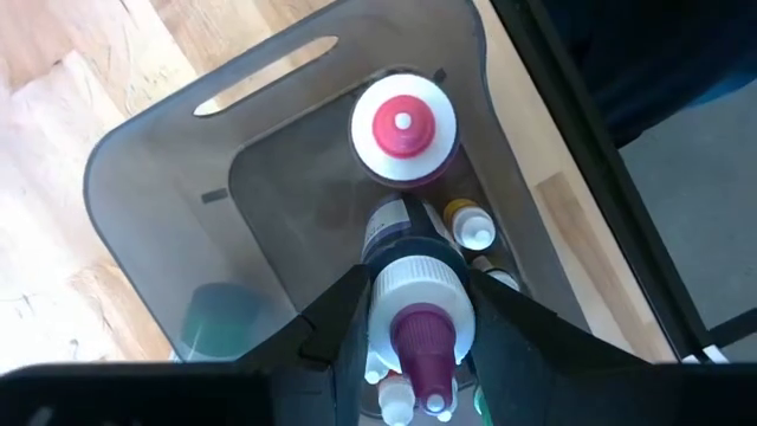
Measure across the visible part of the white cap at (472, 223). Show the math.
Real size ≈ 2.0 cm
Edges: (468, 206), (479, 250)
Size in pixels = √((479 - 468)² + (250 - 206)²) = 45 px
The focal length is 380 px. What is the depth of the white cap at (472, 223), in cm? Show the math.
Depth = focal length · real size / size in pixels = 380 · 2.0 / 45 = 16.9 cm
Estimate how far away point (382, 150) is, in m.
0.10
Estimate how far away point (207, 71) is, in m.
0.19
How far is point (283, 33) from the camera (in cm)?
19.0
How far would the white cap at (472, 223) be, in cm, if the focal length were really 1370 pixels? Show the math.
Depth = focal length · real size / size in pixels = 1370 · 2.0 / 45 = 60.9 cm
